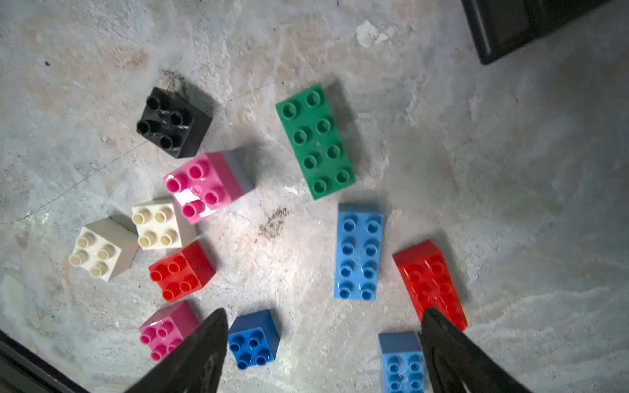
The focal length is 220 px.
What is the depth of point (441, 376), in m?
0.082
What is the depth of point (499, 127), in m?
0.155
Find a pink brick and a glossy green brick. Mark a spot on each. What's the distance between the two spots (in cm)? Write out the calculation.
Pink brick: at (173, 322), depth ≈ 17.4 cm
Glossy green brick: at (304, 112), depth ≈ 13.8 cm
Gap in the image plane ≈ 17.8 cm
Depth gap = 17.4 − 13.8 = 3.6 cm
Straight-line distance = √(gap in the image plane² + depth gap²) = √(17.8² + 3.6²) = 18.2 cm
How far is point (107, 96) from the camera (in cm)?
15.7
